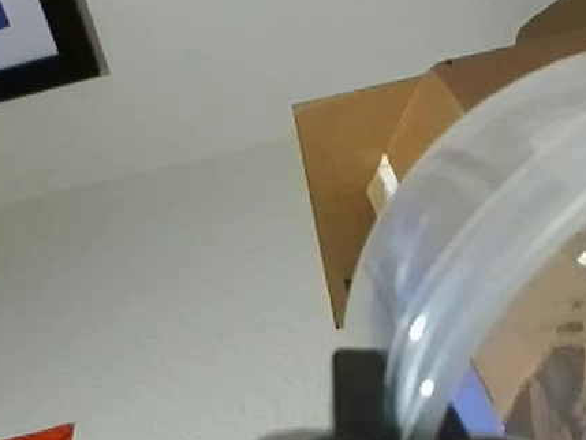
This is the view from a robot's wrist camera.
Query: Judging from the image, how far is the point at (96, 19) from the point at (51, 211)? (Unit: metres) Return JSON.
Result: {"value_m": 0.267}
Query: Which is at a greater distance from the camera, the point at (365, 77) or the point at (452, 361)? Return JSON.
Result: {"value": "point at (365, 77)"}
Query: What's the depth to the point at (227, 437)? (Unit: metres) Return JSON.
Result: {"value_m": 0.983}
Query: Distance of the point at (32, 429) from the lens? (Unit: metres) Return JSON.
Result: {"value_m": 1.031}
Query: Please compare the point at (376, 421) and the point at (96, 19) and say which is nearer to the camera. Return JSON.
Result: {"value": "point at (376, 421)"}
Query: From this vantage point, how far off is the point at (51, 211)? (Unit: metres) Return JSON.
Result: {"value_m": 1.380}
Query: What's the as-the-crow-flies distance from the point at (32, 429) to the point at (376, 421)? (Unit: metres) Return JSON.
Result: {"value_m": 0.954}
